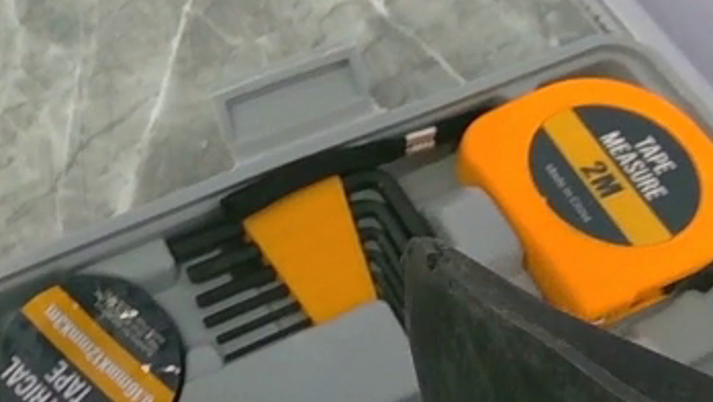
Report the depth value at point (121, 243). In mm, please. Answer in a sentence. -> From the look of it, point (121, 243) is 209mm from the camera.
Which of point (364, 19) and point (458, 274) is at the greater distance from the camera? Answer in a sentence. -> From the camera's viewpoint, the farther of point (364, 19) and point (458, 274) is point (364, 19).
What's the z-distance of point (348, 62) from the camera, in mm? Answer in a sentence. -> The distance from the camera to point (348, 62) comes out to 230mm.
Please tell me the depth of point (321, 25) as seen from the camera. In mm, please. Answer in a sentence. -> Measured from the camera, point (321, 25) is 274mm away.
